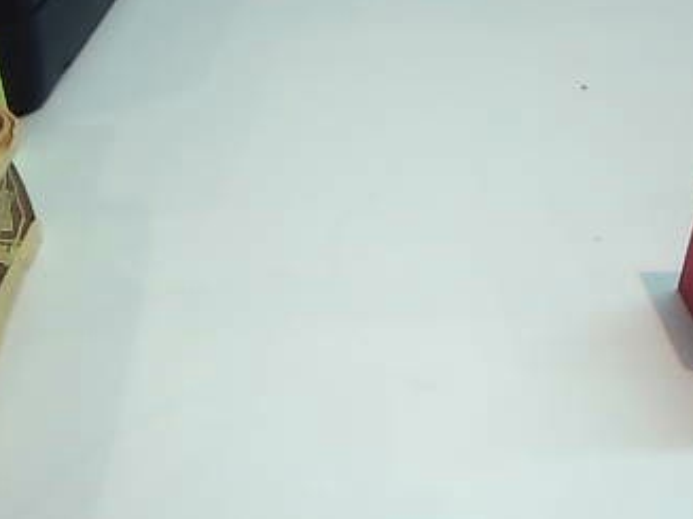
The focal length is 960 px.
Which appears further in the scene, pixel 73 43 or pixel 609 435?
pixel 73 43

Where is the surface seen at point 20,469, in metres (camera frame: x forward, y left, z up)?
(0.271, 0.091, -0.059)

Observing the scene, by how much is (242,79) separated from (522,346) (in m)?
0.23

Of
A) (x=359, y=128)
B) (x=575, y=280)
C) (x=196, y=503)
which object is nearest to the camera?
(x=196, y=503)

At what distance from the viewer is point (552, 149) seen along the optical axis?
419 millimetres

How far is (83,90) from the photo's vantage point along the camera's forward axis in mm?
461

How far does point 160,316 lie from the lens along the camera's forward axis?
0.33 meters

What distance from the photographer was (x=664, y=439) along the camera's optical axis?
0.28 m

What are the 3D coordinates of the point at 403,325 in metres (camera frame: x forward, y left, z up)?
(0.322, -0.019, -0.022)

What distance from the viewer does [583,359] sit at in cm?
30.8

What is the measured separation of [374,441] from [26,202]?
162 mm

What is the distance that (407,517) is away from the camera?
0.26 m

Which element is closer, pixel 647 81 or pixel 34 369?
pixel 34 369

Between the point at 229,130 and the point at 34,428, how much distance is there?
18.7 cm

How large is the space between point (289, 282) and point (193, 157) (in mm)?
98

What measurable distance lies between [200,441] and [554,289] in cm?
13.8

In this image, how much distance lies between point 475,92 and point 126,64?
17.3 cm

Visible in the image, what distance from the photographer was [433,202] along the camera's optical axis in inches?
15.15

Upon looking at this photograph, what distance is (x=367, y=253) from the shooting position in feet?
1.17

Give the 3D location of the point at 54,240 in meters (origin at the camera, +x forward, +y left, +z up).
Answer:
(0.361, 0.109, 0.007)

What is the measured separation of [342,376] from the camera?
0.992 feet

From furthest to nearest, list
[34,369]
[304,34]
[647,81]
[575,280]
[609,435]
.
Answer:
1. [304,34]
2. [647,81]
3. [575,280]
4. [34,369]
5. [609,435]

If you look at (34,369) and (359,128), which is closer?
(34,369)
